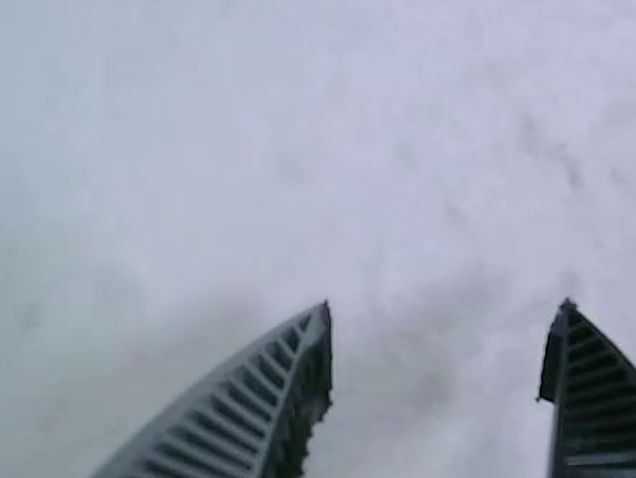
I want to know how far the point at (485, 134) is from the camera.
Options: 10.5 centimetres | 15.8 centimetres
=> 15.8 centimetres
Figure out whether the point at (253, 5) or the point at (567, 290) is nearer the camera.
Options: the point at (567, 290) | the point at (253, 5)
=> the point at (567, 290)
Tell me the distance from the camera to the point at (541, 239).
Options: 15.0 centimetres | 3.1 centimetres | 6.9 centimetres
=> 15.0 centimetres
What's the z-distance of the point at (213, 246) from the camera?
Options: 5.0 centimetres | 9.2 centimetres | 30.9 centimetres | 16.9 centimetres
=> 16.9 centimetres
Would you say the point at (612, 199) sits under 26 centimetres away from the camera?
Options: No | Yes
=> Yes
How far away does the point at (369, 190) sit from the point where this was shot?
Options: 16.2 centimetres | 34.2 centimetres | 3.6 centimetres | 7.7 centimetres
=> 16.2 centimetres
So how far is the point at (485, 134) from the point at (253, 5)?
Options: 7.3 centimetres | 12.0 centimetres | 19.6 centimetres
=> 7.3 centimetres
